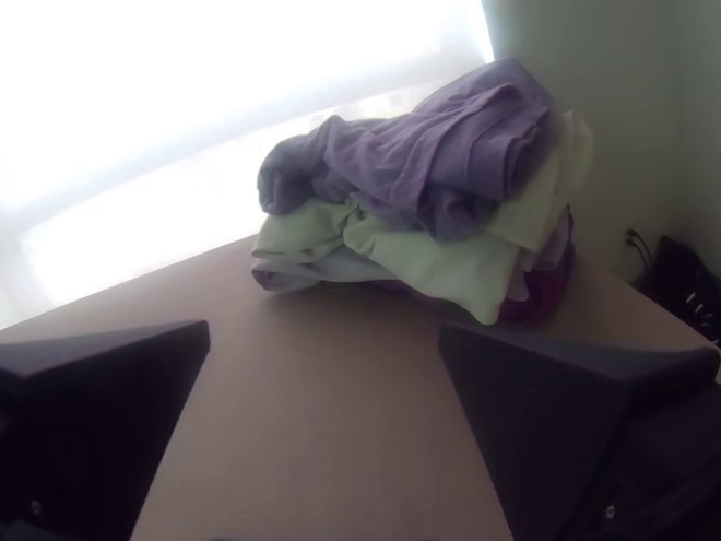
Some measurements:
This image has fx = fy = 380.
### Assess if the spot at [188, 66] is at a larger distance from the camera than the spot at [38, 300]. Return a boolean.
false

### Camera distance of the spot at [260, 86] in mm?
644 mm

### Compute the depth difference, the spot at [330, 81] minus the spot at [383, 385]. Give it in mm.
423 mm

### If you stretched a string from the spot at [521, 424] straight to the spot at [260, 86], how long would it be in mm?
727 mm

### Which object has the greater depth, the spot at [259, 398] or the spot at [521, 424]?
the spot at [259, 398]

### How much is the distance from the spot at [188, 66] to the spot at [383, 385] in mm?
674 mm

### Say how far the spot at [330, 81] is from the spot at [38, 300]. Give it in mm.
891 mm

